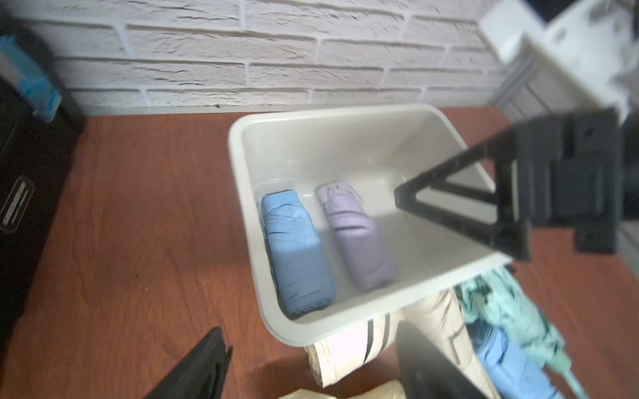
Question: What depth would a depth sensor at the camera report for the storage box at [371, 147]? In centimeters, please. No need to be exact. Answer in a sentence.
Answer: The depth of the storage box is 35 centimetres.

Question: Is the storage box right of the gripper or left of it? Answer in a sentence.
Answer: Relative to the end effector, the storage box falls on the right.

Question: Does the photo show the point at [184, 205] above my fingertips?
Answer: Yes.

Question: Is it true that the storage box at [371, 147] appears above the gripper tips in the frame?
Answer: Yes.

